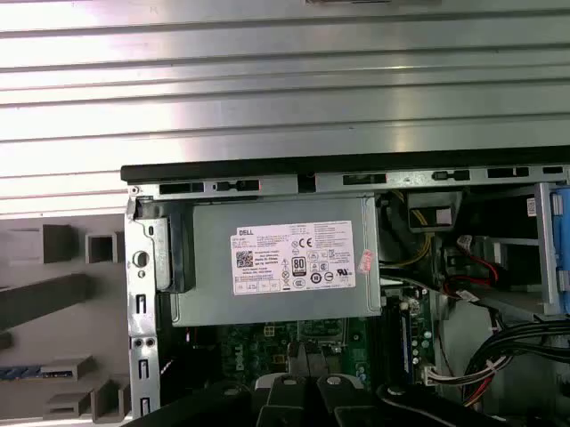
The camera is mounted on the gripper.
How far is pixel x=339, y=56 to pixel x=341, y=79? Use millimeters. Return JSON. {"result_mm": 27}
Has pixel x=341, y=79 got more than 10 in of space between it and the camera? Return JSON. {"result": true}
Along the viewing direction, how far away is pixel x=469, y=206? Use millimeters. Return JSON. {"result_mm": 314}
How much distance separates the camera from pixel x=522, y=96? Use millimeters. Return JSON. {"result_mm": 394}
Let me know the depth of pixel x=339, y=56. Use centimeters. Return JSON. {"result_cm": 39.2}
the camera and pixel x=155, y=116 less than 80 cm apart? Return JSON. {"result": true}
